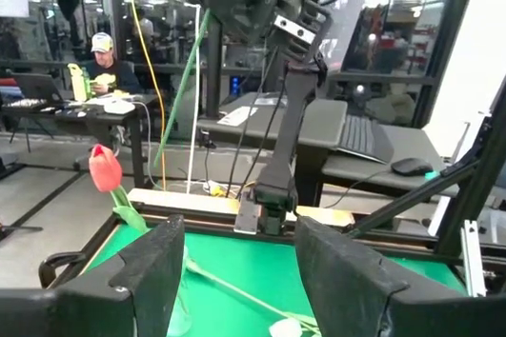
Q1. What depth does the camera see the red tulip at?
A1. 30.0 centimeters

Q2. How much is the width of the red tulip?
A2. 2.7 centimeters

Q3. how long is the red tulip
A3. 4.6 centimeters

